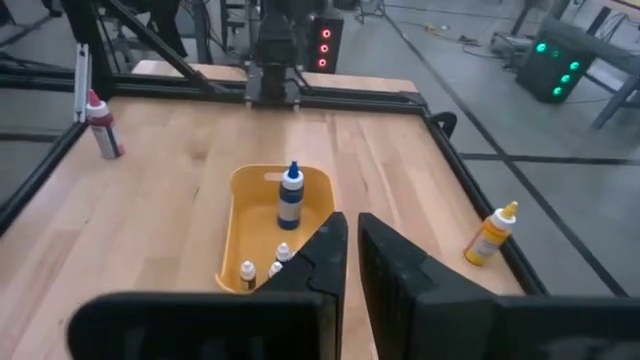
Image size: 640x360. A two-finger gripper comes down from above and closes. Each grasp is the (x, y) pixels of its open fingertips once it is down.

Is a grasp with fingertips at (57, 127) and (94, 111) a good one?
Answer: No

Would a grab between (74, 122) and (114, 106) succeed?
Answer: Yes

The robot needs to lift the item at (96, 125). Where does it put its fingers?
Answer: [[81, 121], [111, 109]]

